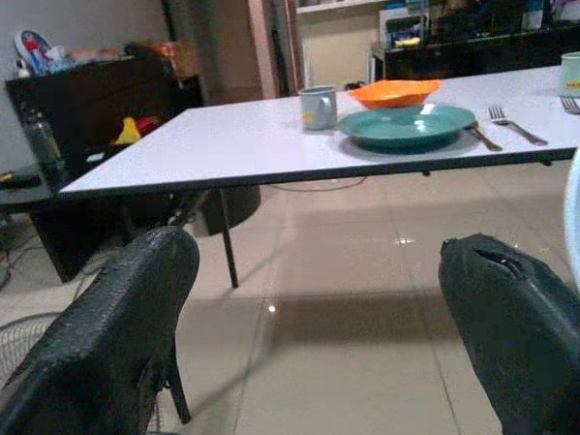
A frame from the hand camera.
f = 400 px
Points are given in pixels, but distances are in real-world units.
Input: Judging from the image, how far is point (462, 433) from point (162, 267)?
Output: 100.8 cm
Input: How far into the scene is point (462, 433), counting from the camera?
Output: 87.2 cm
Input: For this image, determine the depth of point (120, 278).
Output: 7.1 cm
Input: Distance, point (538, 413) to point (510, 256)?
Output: 2.8 cm
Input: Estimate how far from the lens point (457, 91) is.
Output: 93.3 cm
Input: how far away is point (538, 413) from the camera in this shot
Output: 6.7 cm
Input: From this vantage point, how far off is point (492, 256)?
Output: 8.3 cm
